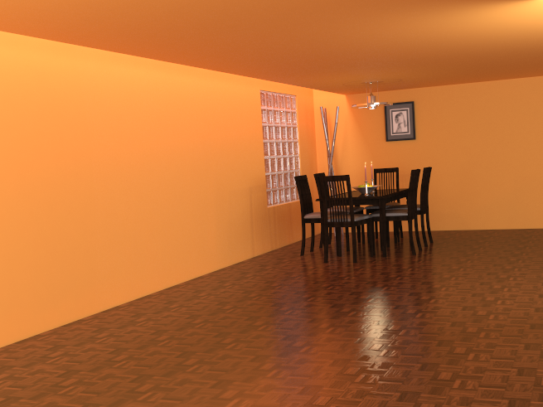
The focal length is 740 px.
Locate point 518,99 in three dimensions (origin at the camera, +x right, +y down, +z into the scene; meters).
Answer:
(2.80, -1.18, 8.37)

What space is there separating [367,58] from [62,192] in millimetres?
2549

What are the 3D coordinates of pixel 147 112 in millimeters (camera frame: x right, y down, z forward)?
(-969, -709, 5763)

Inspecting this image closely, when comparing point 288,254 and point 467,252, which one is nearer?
point 467,252

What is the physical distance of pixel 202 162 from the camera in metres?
6.57

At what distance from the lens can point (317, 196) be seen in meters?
9.33

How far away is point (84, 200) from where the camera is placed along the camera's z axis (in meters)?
4.99

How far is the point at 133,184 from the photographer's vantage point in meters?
5.54

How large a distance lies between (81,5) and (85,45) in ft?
3.51

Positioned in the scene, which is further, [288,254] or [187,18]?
[288,254]

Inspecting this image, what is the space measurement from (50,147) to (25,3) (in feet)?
5.32

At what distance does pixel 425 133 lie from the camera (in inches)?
347

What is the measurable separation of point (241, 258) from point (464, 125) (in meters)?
3.25

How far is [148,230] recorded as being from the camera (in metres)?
5.71

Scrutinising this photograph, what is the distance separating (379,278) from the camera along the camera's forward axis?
5720mm

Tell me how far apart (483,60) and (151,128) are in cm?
290

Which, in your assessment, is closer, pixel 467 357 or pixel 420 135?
pixel 467 357

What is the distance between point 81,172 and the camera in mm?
4981

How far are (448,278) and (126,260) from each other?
7.94 feet

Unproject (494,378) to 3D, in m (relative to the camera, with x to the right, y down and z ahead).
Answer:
(0.95, 0.74, 3.09)

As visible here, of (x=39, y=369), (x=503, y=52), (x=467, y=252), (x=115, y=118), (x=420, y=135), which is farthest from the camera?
(x=420, y=135)

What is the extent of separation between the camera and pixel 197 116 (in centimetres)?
651

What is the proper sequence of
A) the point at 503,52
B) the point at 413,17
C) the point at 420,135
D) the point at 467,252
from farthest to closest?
the point at 420,135 > the point at 467,252 > the point at 503,52 > the point at 413,17
